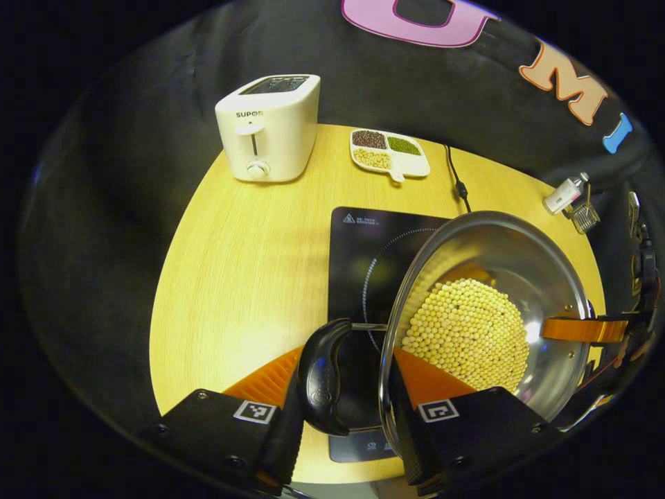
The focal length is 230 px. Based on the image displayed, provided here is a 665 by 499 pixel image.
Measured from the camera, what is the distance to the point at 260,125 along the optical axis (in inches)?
9.00

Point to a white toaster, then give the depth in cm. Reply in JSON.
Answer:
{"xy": [267, 128], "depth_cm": 23.5}

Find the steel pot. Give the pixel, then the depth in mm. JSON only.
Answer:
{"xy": [527, 256], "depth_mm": 163}

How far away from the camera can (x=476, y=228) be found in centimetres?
14.8

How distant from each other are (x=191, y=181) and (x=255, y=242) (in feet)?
1.425

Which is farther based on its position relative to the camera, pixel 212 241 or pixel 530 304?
pixel 212 241

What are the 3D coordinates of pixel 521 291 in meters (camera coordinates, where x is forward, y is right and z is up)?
(0.181, 0.216, -0.054)

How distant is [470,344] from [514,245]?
11.7cm

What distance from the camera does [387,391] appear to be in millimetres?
89

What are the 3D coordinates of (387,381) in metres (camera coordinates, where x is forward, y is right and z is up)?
(0.094, 0.028, -0.078)

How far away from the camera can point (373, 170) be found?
14.15 inches

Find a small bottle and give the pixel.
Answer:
(565, 195)

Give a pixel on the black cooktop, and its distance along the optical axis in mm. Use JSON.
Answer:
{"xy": [354, 263], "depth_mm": 222}

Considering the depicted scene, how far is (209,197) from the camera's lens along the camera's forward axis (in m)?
0.302

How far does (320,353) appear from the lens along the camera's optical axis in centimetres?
10.6

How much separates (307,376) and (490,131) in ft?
2.080

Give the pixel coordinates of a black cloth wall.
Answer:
(132, 125)

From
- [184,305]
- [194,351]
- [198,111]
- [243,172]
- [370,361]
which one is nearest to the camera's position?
[370,361]

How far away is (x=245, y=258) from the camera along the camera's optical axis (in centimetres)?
26.0

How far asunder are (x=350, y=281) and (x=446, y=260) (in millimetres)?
93

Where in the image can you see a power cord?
[459,185]

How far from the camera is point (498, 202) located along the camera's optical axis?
1.224 ft

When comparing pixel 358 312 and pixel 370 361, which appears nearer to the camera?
pixel 370 361
